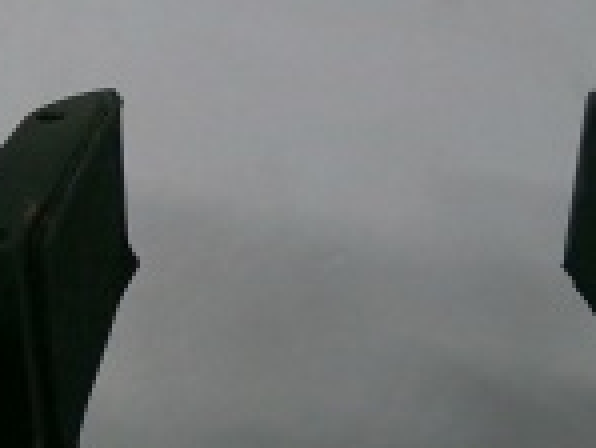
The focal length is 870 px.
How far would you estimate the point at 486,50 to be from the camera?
15.7 centimetres

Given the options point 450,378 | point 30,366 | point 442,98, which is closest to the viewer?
point 30,366

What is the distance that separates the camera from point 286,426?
0.122 metres

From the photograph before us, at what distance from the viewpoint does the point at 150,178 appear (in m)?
0.145

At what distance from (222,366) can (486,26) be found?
80mm

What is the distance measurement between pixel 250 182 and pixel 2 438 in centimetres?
7.7

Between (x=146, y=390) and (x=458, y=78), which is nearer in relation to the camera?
(x=146, y=390)

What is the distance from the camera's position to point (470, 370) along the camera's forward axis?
0.125m

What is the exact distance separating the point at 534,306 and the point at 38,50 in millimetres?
101

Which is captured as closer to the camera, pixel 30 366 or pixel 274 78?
pixel 30 366

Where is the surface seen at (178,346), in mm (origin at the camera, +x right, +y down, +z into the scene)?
(-18, 17, 129)

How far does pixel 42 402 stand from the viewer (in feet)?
0.240

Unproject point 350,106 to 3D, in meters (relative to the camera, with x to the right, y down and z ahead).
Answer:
(0.009, -0.021, 0.152)

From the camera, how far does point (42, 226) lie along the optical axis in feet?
0.241

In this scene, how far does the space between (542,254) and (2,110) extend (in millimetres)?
96

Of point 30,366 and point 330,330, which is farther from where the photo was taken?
point 330,330

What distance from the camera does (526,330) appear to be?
128mm

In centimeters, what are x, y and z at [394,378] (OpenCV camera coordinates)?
(1.3, 2.1, 12.5)

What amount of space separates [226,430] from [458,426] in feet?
0.103

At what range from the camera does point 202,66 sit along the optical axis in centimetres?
15.8

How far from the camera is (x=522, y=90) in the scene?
152mm

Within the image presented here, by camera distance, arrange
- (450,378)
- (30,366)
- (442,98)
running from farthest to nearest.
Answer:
(442,98)
(450,378)
(30,366)

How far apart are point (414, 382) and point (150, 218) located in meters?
0.049
